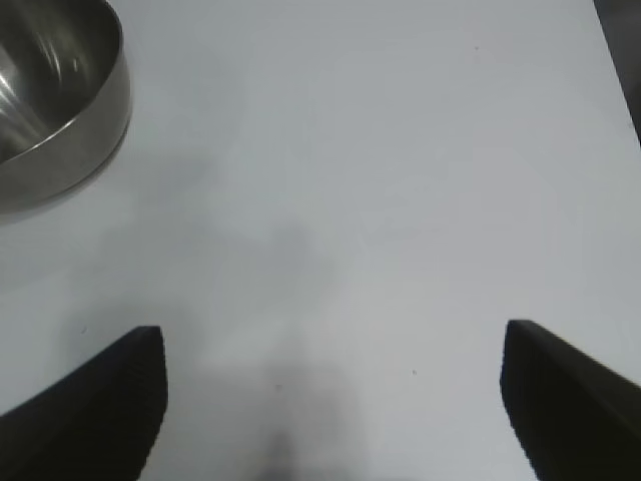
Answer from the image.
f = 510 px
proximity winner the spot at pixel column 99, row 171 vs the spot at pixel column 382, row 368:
the spot at pixel column 382, row 368
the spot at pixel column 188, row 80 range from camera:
45 cm
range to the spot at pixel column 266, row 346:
32 cm
